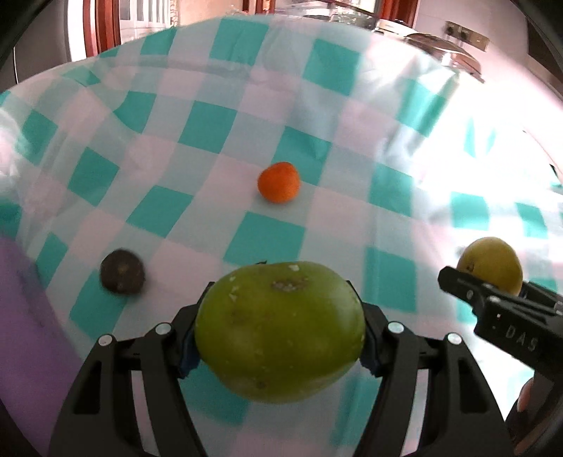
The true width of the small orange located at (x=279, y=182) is 4.0 centimeters.
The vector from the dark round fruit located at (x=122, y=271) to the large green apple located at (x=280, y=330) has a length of 12.7 centimeters.
